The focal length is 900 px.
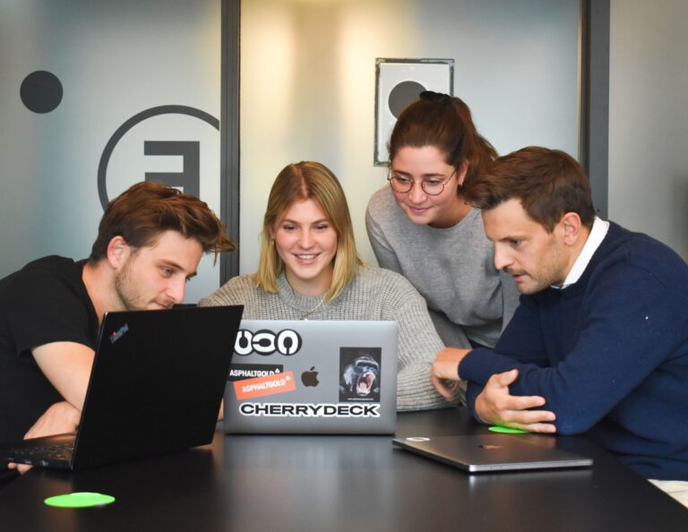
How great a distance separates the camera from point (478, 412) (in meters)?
1.73

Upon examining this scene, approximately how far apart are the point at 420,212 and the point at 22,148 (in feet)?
5.96

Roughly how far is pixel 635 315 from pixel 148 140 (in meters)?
2.36

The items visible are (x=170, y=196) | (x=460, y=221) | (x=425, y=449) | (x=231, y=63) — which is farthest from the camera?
(x=231, y=63)

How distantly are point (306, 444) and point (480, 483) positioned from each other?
40 centimetres

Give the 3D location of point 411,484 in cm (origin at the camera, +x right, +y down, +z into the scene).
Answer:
(9, 29, 121)

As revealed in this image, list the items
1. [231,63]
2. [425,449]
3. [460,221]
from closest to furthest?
[425,449]
[460,221]
[231,63]

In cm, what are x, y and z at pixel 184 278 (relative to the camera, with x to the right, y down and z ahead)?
(-36, 3, 201)

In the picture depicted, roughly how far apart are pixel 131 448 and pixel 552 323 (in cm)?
96

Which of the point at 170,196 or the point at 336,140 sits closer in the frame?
the point at 170,196

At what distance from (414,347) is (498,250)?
17.5 inches

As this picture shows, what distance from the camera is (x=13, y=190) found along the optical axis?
345 centimetres

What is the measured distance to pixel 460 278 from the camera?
8.36 feet

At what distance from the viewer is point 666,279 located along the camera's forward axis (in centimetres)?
160

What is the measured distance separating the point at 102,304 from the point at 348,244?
2.24 feet

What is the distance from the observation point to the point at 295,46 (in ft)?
11.6

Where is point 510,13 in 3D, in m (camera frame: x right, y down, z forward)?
(0.65, -0.99, 3.54)

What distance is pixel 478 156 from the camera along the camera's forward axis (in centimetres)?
243

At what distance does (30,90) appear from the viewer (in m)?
3.47

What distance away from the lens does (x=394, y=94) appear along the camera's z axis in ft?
11.6

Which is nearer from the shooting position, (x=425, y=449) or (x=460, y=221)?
(x=425, y=449)

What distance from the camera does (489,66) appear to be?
3539 mm
